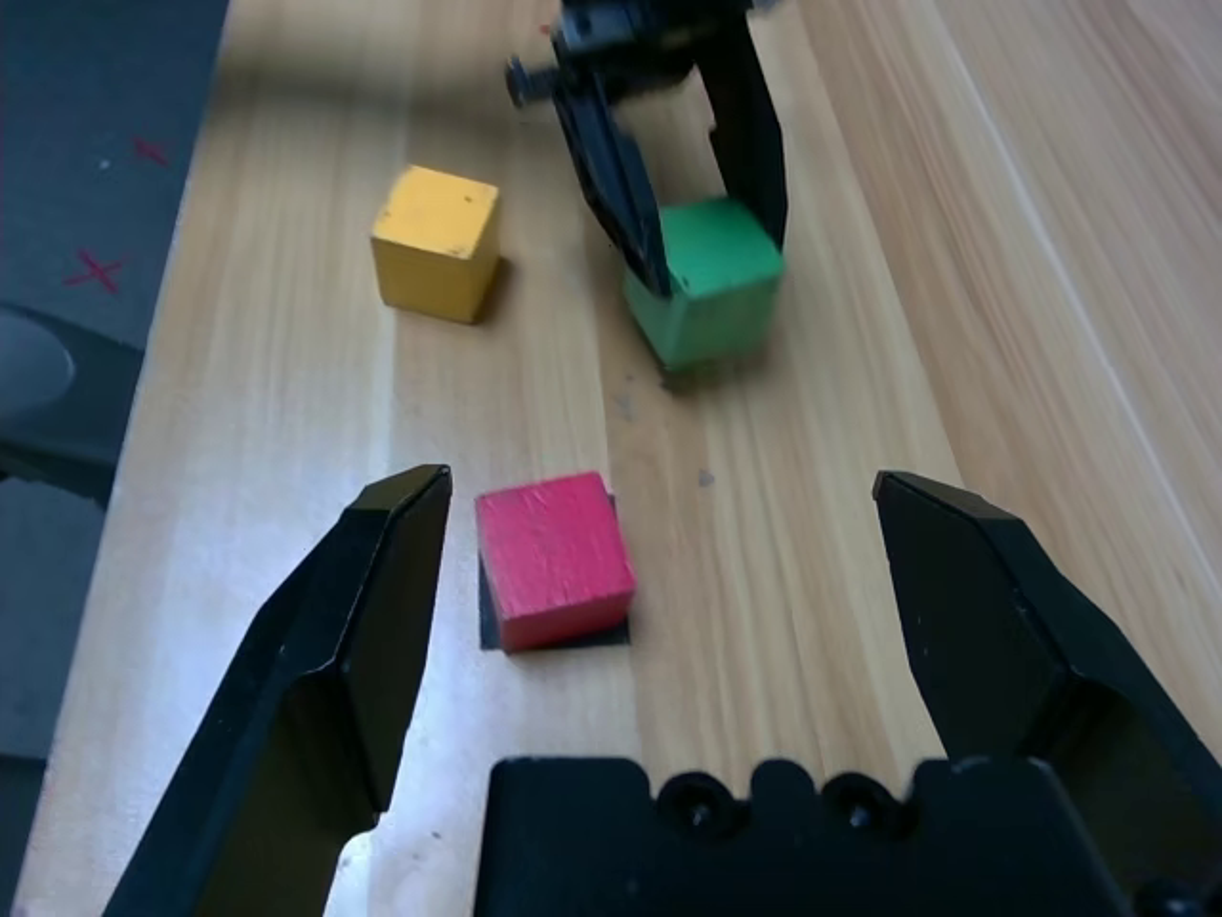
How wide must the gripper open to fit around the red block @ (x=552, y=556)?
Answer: 4 cm
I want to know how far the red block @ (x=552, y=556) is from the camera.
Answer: 22 cm
